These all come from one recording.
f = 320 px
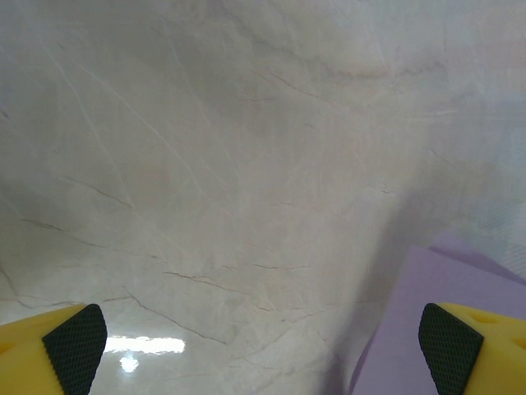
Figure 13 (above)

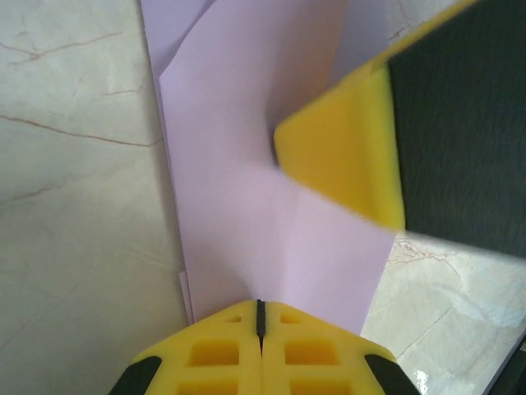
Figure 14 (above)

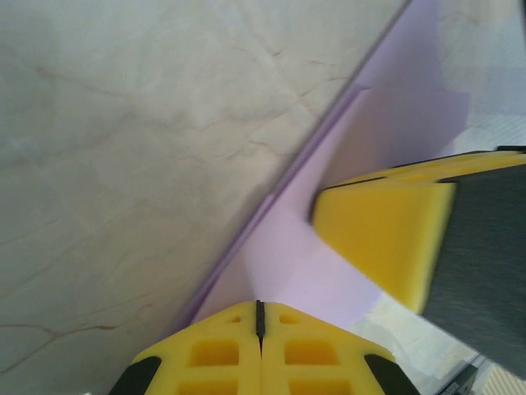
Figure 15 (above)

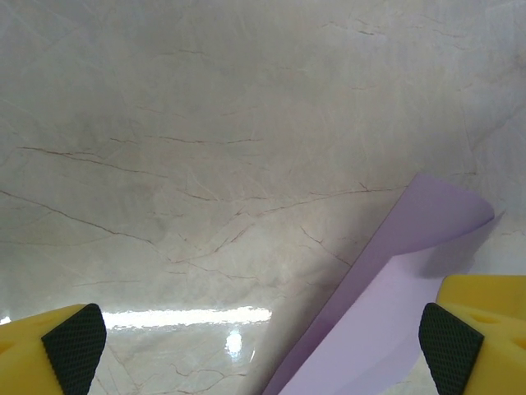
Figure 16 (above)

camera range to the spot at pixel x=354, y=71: 16.1 cm
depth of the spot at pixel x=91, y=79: 11.2 cm
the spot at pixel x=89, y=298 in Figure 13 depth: 11.6 cm
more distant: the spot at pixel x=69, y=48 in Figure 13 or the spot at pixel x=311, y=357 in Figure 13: the spot at pixel x=311, y=357 in Figure 13
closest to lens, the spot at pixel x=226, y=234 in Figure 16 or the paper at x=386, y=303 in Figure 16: the spot at pixel x=226, y=234 in Figure 16
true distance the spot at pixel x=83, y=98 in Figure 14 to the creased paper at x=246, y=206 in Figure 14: 4.7 cm
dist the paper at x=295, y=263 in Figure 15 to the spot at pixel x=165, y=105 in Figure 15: 6.9 cm
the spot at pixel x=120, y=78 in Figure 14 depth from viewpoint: 6.8 cm
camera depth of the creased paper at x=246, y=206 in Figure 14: 9.1 cm
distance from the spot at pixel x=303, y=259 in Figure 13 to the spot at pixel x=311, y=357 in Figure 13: 7.3 cm
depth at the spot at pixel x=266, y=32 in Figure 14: 9.0 cm
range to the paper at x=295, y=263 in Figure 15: 11.1 cm
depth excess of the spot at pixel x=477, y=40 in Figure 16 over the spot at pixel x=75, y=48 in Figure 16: 8.9 cm
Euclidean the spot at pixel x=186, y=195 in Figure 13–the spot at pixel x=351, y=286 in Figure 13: 14.2 cm
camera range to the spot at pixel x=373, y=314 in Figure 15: 16.8 cm
